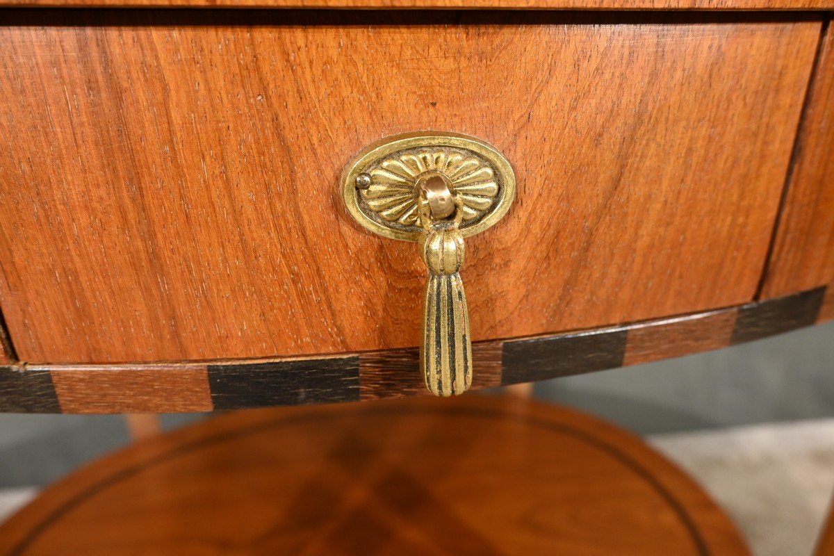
Could you estimate how far the oval brass backplate is from the camera?
[1] 25 centimeters
[2] 50 centimeters
[3] 102 centimeters
Answer:
[1]
How long is the oval brass backplate in reality?
[1] 4 centimeters
[2] 3 centimeters
Answer:
[1]
